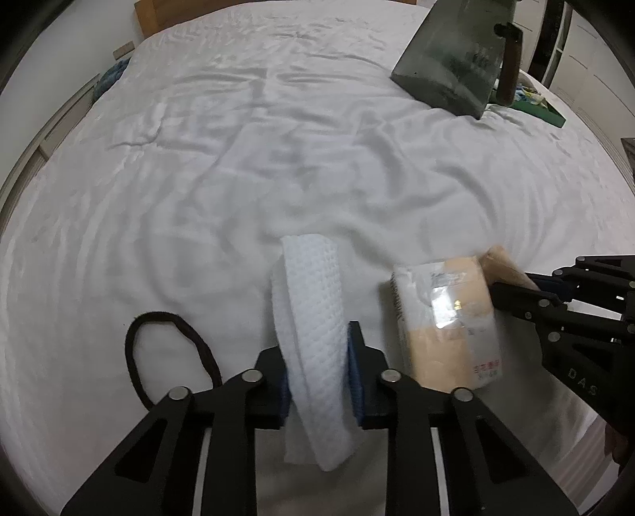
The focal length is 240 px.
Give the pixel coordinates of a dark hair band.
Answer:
(128, 349)

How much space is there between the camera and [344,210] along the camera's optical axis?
0.150 metres

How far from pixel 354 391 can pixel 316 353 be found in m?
0.021

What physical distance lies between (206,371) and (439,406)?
0.365 feet

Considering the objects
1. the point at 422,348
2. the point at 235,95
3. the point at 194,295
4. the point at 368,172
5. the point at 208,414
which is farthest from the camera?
the point at 235,95

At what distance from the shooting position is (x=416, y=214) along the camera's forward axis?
14.9cm

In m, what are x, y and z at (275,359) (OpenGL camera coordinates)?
(-0.017, -0.036, -0.091)

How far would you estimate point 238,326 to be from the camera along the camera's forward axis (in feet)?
0.406

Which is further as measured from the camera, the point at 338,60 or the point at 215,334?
the point at 338,60

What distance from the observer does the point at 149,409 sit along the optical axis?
100mm

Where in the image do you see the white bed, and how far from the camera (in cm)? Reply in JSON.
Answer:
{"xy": [238, 138], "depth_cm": 18.1}

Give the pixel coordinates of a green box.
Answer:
[547, 110]

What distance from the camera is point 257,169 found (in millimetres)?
165

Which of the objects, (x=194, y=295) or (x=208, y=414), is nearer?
(x=208, y=414)

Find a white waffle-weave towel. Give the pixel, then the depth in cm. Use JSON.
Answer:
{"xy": [313, 285], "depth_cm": 10.1}

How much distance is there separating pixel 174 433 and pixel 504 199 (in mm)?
244

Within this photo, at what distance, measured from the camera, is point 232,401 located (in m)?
0.064

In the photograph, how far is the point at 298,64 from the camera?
25.0 cm

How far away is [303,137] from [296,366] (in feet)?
0.557

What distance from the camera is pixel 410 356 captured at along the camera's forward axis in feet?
0.346

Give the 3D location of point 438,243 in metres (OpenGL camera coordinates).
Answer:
(0.075, 0.015, -0.140)

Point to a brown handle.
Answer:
(509, 69)
